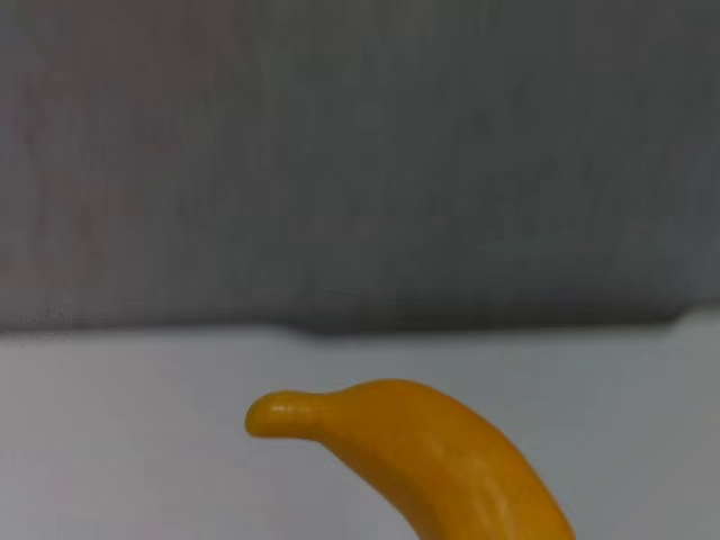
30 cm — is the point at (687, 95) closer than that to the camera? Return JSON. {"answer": false}
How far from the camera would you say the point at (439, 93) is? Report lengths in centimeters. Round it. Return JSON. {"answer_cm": 52}
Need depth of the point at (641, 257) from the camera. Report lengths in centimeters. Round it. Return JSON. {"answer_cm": 62}
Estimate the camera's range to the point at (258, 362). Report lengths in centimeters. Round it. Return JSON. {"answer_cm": 56}
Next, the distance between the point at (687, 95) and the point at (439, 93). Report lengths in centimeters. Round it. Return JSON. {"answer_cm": 21}
